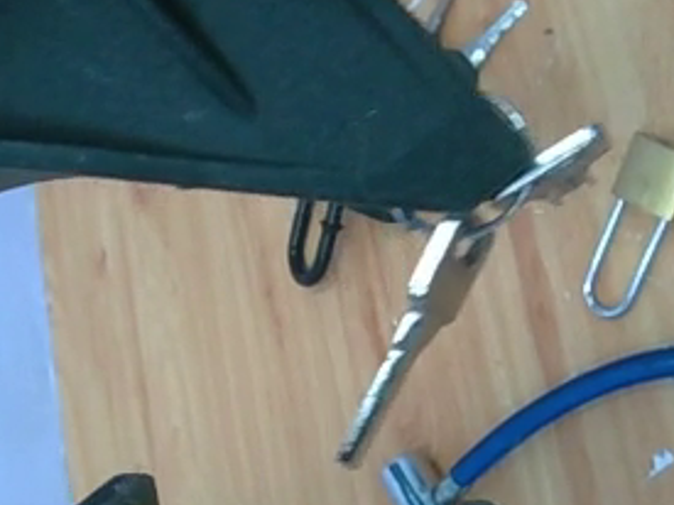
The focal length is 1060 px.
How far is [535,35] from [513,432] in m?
0.174

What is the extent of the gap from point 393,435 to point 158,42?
1.306 ft

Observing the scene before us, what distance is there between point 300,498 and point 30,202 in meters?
0.380

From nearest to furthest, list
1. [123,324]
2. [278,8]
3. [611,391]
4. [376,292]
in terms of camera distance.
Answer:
1. [278,8]
2. [611,391]
3. [376,292]
4. [123,324]

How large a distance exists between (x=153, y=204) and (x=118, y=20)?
56.2 cm

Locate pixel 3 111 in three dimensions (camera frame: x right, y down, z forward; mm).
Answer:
(-47, -19, 149)

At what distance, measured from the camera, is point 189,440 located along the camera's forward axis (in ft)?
2.134

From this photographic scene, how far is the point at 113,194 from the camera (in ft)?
2.421

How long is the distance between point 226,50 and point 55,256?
685 mm

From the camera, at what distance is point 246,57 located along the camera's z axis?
143 mm

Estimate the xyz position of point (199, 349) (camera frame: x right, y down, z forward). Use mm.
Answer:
(-85, 60, 651)

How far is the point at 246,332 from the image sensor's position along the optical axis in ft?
2.027

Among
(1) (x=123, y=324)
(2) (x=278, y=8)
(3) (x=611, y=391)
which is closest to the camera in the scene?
(2) (x=278, y=8)

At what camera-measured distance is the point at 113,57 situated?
146mm

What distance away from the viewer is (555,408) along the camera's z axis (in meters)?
0.441

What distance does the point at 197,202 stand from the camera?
0.662 meters

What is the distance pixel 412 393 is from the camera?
514mm

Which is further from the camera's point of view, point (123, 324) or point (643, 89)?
point (123, 324)

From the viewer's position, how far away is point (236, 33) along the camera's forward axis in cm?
14.3

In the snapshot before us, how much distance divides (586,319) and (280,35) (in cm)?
32.7

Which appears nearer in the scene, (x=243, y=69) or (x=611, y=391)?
(x=243, y=69)

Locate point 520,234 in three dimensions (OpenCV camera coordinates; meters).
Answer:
(0.081, -0.007, 0.475)

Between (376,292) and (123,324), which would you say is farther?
(123,324)
